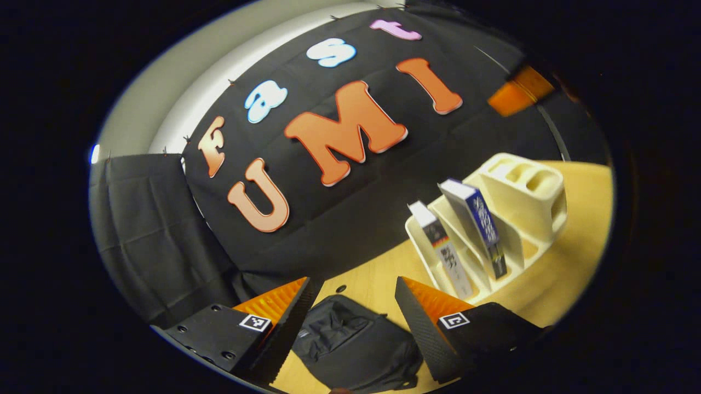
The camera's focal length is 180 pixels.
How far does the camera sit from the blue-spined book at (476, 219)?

It's about 240 mm away.

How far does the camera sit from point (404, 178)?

It's about 620 mm away.

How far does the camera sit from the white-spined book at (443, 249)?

It's about 255 mm away.

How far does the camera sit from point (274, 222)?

It's about 726 mm away.

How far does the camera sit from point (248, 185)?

It's about 690 mm away.

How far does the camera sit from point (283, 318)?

It's about 75 mm away.

